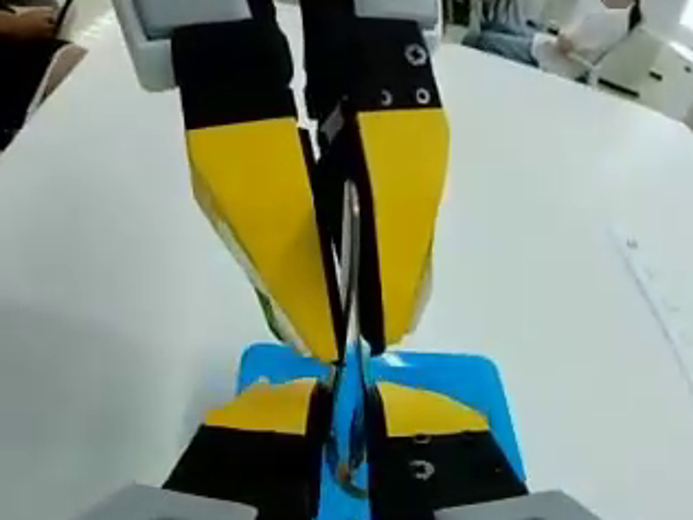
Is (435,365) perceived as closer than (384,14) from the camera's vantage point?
No

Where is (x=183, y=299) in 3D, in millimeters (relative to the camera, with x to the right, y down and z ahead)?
(-96, 26, 265)

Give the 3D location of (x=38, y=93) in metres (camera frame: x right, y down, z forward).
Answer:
(-0.598, -0.292, 0.708)

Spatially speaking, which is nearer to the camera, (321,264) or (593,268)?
(321,264)

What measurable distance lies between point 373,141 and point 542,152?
0.509 metres

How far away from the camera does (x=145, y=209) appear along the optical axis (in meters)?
0.303

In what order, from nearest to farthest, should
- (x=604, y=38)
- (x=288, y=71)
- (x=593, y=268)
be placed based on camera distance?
1. (x=288, y=71)
2. (x=593, y=268)
3. (x=604, y=38)

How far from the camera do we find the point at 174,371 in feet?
0.761

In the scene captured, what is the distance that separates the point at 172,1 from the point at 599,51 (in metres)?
2.234

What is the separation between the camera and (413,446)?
8.5 cm

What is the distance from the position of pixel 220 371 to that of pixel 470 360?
12.9cm

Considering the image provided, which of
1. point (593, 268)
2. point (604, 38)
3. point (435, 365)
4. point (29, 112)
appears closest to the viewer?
point (435, 365)

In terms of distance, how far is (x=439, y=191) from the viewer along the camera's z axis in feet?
0.305

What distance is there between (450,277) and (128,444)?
24.2cm

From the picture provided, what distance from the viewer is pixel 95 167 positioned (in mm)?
314

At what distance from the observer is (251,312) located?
0.273 meters

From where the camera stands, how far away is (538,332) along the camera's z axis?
12.53 inches

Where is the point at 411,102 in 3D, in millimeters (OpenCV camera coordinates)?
(14, -32, 91)

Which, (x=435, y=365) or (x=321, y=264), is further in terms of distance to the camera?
(x=435, y=365)

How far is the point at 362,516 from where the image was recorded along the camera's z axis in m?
0.202

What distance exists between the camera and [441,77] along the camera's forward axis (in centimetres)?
60.6

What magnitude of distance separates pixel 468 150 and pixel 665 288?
26.3cm

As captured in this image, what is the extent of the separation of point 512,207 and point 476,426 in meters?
0.368
